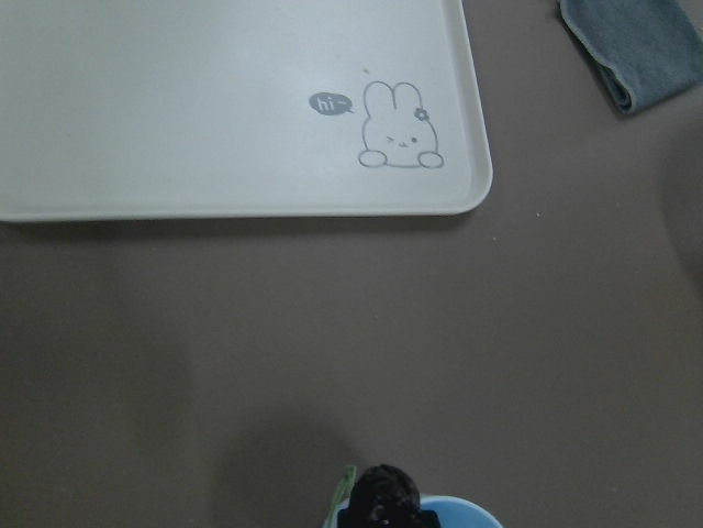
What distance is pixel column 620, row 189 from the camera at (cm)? Looks like 38.7 cm.
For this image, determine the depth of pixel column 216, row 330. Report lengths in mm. That's 272 mm.
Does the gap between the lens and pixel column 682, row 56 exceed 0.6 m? No.
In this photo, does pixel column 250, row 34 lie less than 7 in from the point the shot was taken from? No.
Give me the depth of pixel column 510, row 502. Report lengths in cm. Roughly 29.9 cm from the viewpoint.
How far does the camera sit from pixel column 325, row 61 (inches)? Its depth is about 13.1 in.
